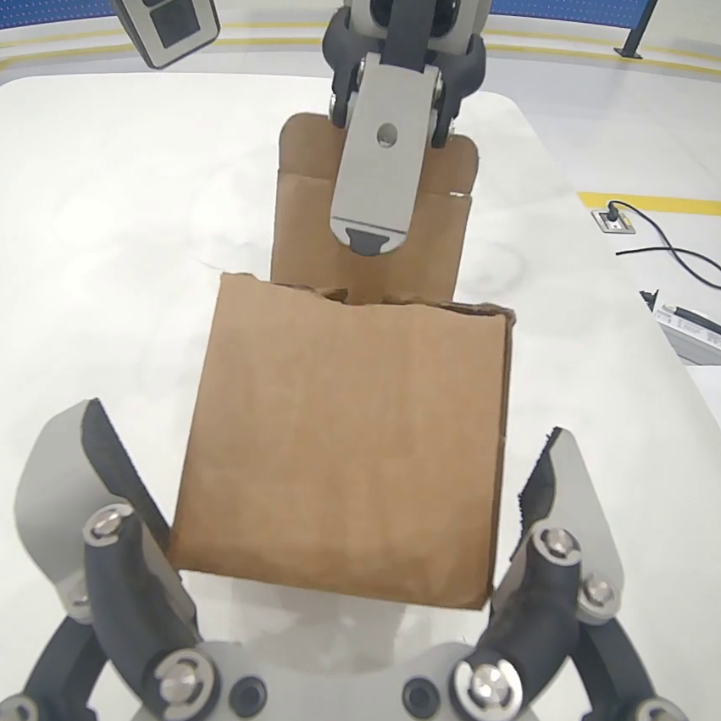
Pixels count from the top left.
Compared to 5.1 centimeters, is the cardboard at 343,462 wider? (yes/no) yes
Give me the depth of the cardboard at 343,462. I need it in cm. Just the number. 10.2
